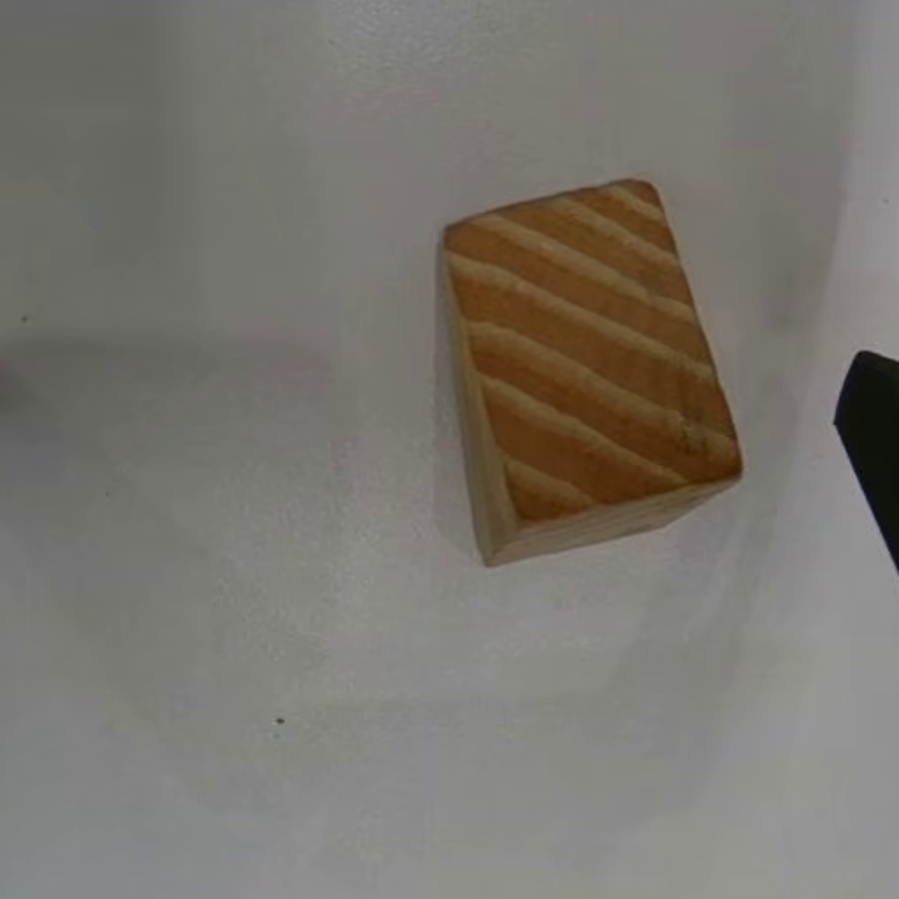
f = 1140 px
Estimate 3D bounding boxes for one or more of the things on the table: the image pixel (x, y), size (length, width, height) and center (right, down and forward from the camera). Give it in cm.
1. wooden block: [594, 408], [3.5, 2.7, 2.6], [1.4, -0.8, 12.8] cm

